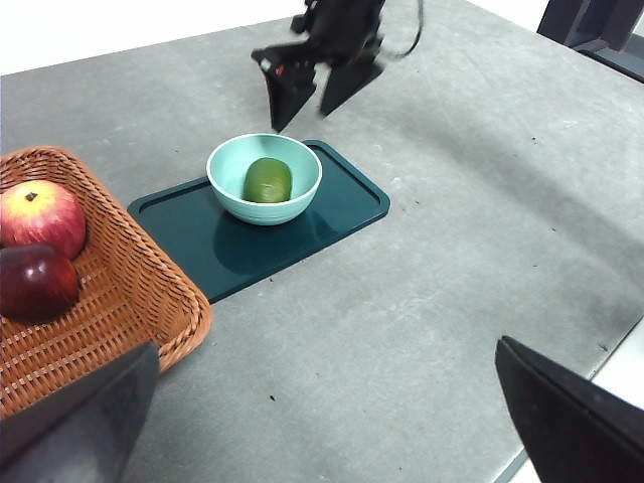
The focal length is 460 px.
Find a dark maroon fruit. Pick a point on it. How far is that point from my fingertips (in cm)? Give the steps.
Where the fingertips would meet: at (333, 351), depth ≈ 12.3 cm
Dark maroon fruit: at (35, 283), depth ≈ 35.6 cm
Forward = object depth - fingertip depth = 35.6 - 12.3 = 23.3 cm
Right of the fingertips ≈ -22.9 cm
Down from the fingertips ≈ 0.2 cm
Straight-line distance = √(forward² + right² + down²) = √(23.3² + (-22.9)² + 0.2²) = 32.7 cm
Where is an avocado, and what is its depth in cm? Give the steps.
Position in the image: (268, 180)
Edges: (245, 180), (292, 180)
Size in pixels = 292 - 245 = 47 px
True size ≈ 5.1 cm
Depth = focal length · true size / size in pixels = 460 · 5.1 / 47 = 49.9 cm
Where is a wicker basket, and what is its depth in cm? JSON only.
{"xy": [121, 292], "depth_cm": 41.7}
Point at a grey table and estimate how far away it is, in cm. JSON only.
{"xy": [423, 303], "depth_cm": 45.3}
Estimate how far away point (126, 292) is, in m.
0.412
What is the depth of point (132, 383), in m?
0.107
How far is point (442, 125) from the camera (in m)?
0.680
